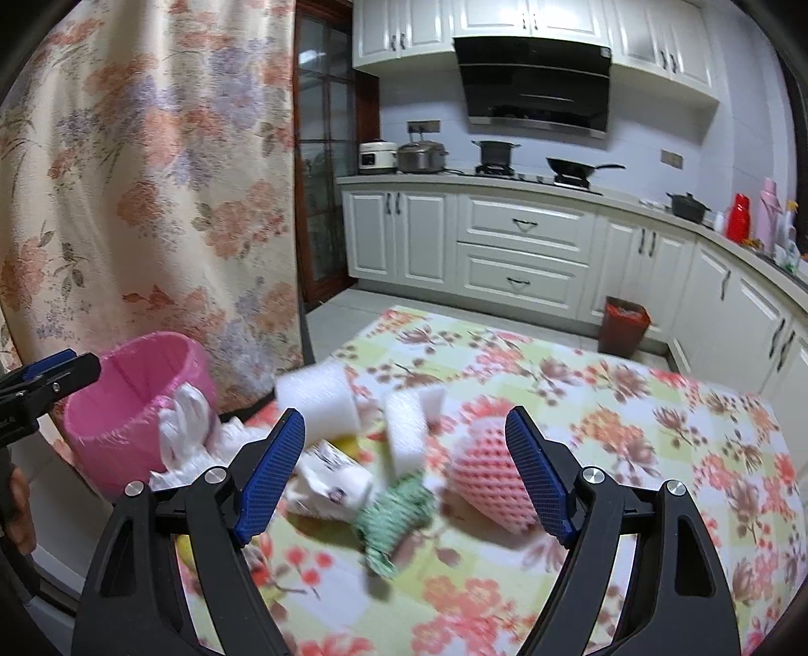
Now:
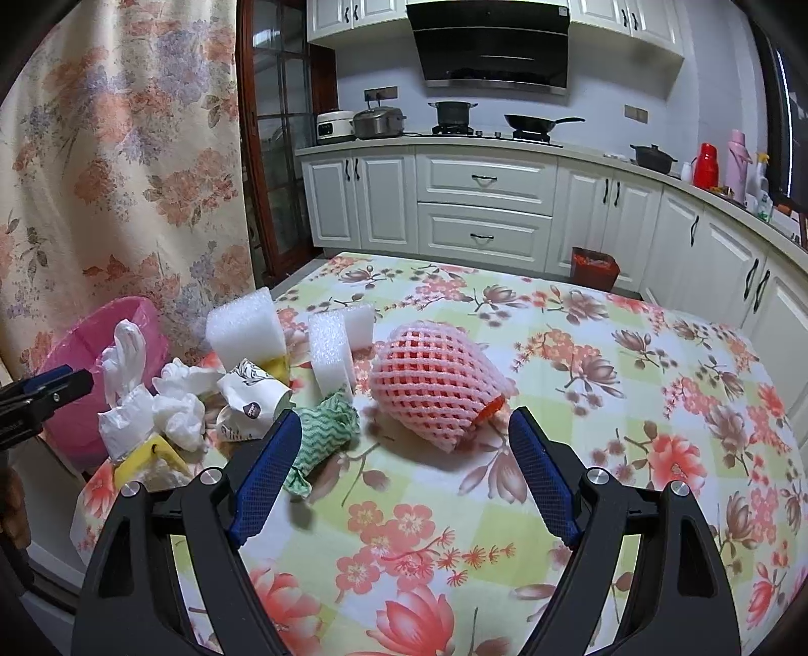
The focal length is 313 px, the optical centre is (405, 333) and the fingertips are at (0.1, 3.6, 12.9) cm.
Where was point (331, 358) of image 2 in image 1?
[409, 443]
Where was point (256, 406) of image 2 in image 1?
[341, 492]
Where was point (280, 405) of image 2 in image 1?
[365, 495]
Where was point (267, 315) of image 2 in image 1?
[347, 395]
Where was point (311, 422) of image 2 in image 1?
[393, 507]
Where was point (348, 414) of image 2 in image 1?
[425, 497]
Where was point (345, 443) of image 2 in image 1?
[421, 523]
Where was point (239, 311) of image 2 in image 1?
[314, 386]
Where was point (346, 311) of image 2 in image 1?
[419, 389]
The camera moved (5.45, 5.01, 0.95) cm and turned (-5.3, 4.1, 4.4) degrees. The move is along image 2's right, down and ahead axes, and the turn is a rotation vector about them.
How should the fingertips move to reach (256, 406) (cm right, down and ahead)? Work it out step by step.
Same point in image 1: (341, 492)
Lens distortion: too large to triangulate
Estimated depth ≈ 20.6 cm
Right of the camera ≈ -10.9 cm
Down from the camera ≈ 5.3 cm
Offset = (right, down, depth) − fingertips = (-10.9, 5.3, 20.6) − (0.1, 3.6, 12.9) = (-11.0, 1.7, 7.7) cm
Would closing now pinch that exact spot? no
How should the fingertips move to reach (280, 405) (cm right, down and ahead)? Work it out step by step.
Same point in image 1: (365, 495)
Lens distortion: too large to triangulate
Estimated depth ≈ 21.1 cm
Right of the camera ≈ -9.2 cm
Down from the camera ≈ 5.2 cm
Offset = (right, down, depth) − fingertips = (-9.2, 5.2, 21.1) − (0.1, 3.6, 12.9) = (-9.3, 1.6, 8.2) cm
Would closing now pinch that exact spot? no
